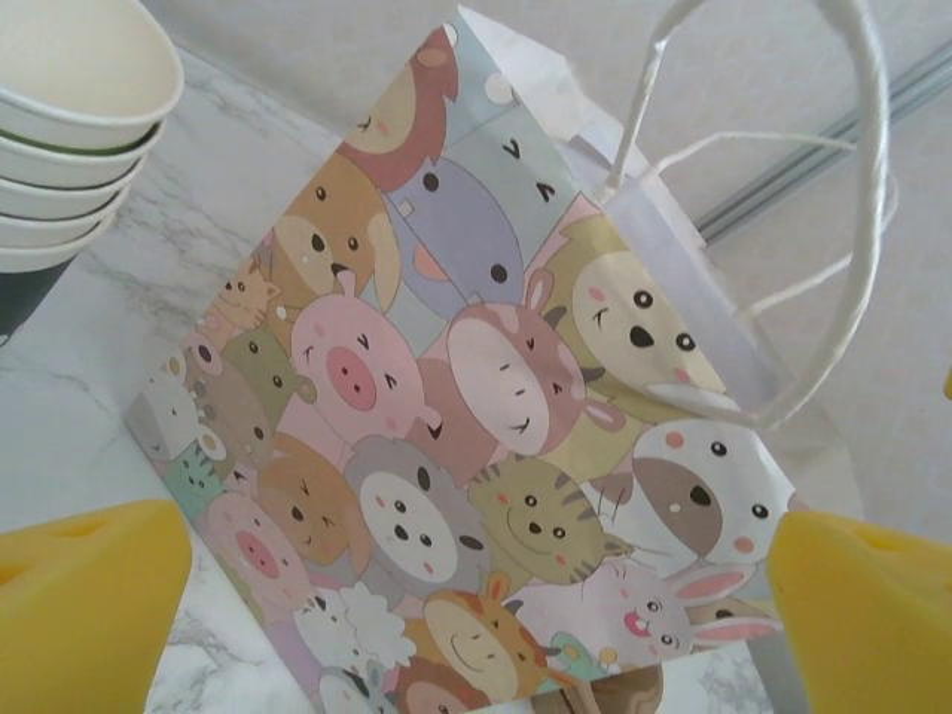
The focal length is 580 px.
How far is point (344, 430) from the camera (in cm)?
23.1
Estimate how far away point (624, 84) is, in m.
0.66
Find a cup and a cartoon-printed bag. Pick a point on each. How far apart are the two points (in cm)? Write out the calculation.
Cup: at (31, 271), depth ≈ 22.4 cm
Cartoon-printed bag: at (418, 435), depth ≈ 21.3 cm
Offset in the image plane ≈ 16.3 cm
Depth offset = 22.4 − 21.3 = 1.1 cm
Total distance = √(offset in the image plane² + depth offset²) = √(16.3² + 1.1²) = 16.3 cm
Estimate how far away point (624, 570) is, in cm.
19.4
